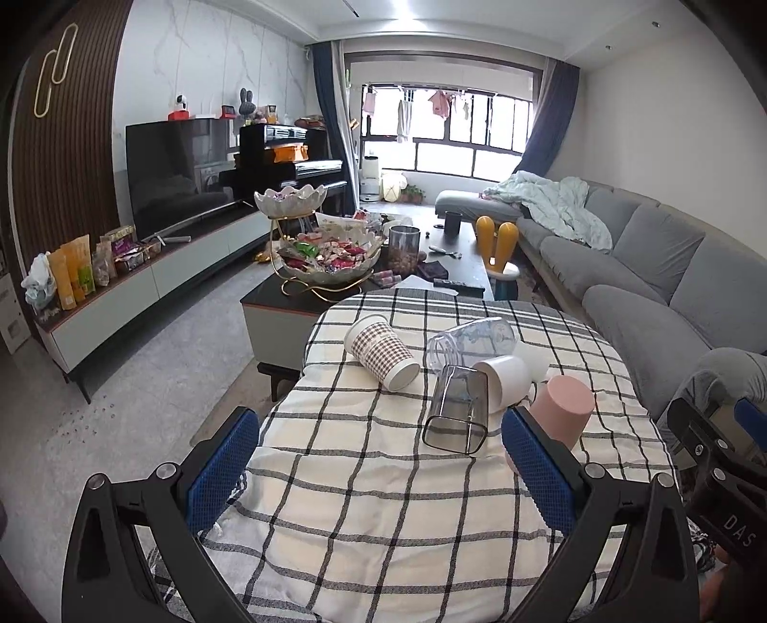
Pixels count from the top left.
To reach the cloth seen at column 384, row 503, which way would the TV cabinet seen at column 143, row 283 need to slide across the image, right or left?
right
I need the snack bowl stand seen at column 328, row 261 at the TV cabinet seen at column 143, row 283. Do I move it left or right in the picture?
left
Is the white cup seen at column 504, row 381 to the left or right of the snack bowl stand seen at column 328, row 261 in the image?
right
As seen in the frame, should the snack bowl stand seen at column 328, row 261 be carried up or down to reach the white cup seen at column 504, row 381?
down
With the gripper camera view in mind, would the houndstooth paper cup seen at column 380, row 352 be wider than 9 cm?
no
Toward which side of the frame must the TV cabinet seen at column 143, row 283 be moved to get to the houndstooth paper cup seen at column 380, row 352? Say left or right.
right
